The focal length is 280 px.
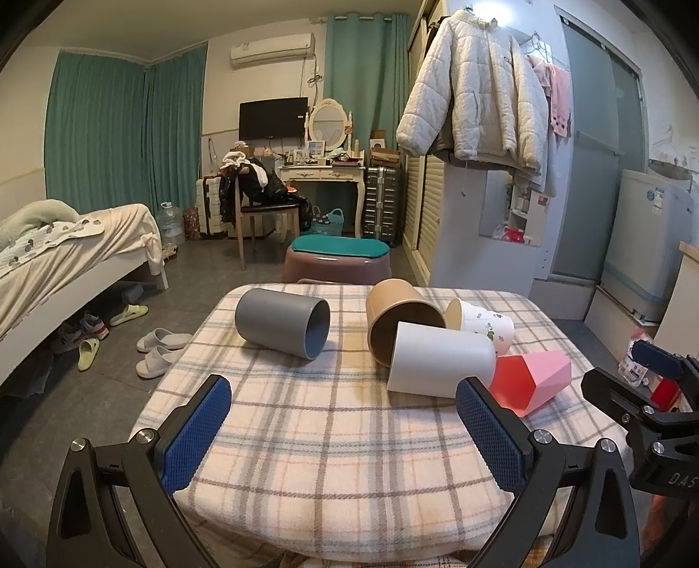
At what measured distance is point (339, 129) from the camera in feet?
7.808

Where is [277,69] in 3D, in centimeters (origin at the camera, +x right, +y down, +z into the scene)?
(-73.1, -227.3, 218.0)

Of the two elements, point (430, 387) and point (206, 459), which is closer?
point (206, 459)

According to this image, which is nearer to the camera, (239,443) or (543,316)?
(239,443)

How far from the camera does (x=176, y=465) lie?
0.184 ft

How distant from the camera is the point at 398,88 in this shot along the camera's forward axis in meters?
2.193

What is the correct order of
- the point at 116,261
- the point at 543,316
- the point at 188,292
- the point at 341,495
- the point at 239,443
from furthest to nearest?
1. the point at 188,292
2. the point at 116,261
3. the point at 543,316
4. the point at 239,443
5. the point at 341,495

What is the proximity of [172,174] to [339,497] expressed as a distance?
12.220 ft

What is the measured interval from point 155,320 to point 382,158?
2095mm

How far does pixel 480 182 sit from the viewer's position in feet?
3.652

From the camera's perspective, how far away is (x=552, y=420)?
0.214m

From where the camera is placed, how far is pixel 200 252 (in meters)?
2.236

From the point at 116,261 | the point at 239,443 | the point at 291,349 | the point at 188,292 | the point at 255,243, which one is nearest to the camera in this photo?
the point at 239,443

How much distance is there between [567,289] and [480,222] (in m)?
0.796

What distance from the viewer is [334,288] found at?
1.601ft

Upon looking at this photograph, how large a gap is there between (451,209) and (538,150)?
0.508 m

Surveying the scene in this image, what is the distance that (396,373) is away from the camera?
239 millimetres

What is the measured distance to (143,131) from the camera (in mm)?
2407

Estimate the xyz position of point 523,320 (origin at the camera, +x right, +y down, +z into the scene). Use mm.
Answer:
(304, 59, 410)

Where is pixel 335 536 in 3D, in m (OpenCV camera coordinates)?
(-0.009, 0.177, 0.132)

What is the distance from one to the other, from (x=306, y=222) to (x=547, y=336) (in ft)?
5.513

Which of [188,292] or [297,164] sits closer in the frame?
[188,292]

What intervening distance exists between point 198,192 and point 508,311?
2.877m
